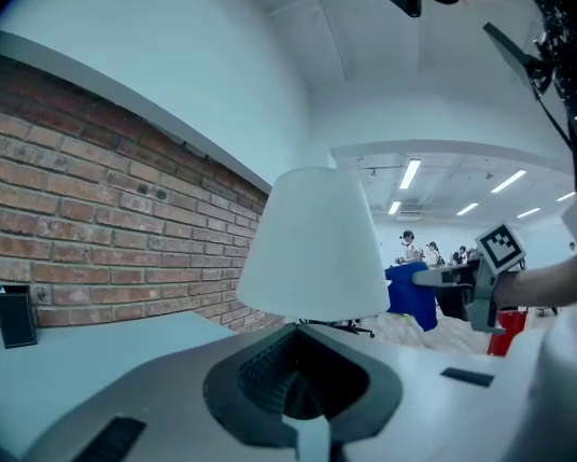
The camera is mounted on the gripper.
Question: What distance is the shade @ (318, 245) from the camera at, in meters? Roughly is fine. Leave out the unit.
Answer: 0.16

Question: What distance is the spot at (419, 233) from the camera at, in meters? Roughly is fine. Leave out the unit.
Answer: 4.74

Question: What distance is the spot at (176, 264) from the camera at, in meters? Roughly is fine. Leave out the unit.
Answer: 0.56

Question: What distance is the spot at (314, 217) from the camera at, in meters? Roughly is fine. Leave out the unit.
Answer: 0.17

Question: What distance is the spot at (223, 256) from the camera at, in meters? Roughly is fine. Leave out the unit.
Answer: 0.79

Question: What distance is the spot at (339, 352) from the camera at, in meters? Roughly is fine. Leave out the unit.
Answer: 0.06

